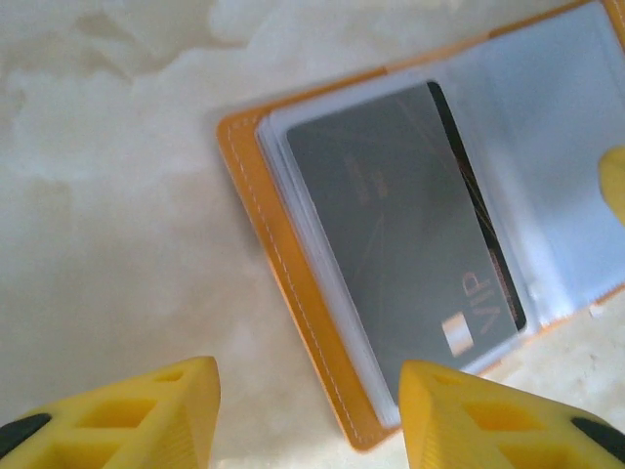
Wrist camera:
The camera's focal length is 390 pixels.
Which side of the frame should the arm head for if it wants to touch the card holder at <543, 224>: left or right? Answer: Right
If the image were rotated by two quarter turns, would the card holder at <543, 224> sit on the left or right? Answer: Left
